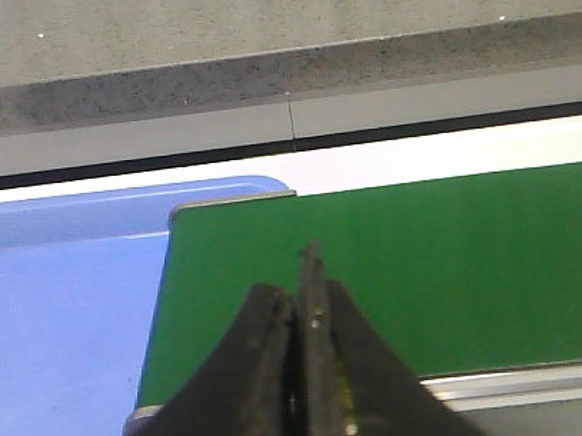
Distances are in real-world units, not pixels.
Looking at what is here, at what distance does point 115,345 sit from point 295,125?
0.249 metres

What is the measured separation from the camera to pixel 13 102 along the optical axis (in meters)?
0.573

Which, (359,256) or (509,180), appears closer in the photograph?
(359,256)

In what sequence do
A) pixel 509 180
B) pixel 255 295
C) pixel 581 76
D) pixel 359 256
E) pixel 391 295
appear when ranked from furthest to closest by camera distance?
1. pixel 581 76
2. pixel 509 180
3. pixel 359 256
4. pixel 391 295
5. pixel 255 295

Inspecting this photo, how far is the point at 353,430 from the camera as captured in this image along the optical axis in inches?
2.95

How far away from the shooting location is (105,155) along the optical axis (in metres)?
0.609

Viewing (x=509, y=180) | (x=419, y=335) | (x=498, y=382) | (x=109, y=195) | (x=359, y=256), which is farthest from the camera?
(x=109, y=195)

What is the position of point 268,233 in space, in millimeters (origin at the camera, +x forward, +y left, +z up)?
(402, 13, -9)

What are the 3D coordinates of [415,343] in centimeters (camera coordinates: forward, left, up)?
(32.1, -5.6, -5.6)

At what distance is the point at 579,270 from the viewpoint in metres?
0.344

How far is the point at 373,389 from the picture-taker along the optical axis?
0.083 meters

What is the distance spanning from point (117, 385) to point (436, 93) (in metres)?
0.342

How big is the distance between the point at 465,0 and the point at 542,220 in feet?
0.939

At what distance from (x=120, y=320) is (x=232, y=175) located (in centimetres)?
17.8

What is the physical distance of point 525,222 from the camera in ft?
1.246

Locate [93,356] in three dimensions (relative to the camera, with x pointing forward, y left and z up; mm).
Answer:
(434, 119, -83)

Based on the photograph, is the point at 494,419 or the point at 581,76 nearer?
the point at 494,419

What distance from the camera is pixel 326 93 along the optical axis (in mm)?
579

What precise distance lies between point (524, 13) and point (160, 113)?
307 mm

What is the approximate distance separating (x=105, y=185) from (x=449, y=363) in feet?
1.255

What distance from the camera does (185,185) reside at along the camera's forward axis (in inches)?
20.70

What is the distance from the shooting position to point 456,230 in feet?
1.250

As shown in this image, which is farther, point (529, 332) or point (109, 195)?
point (109, 195)
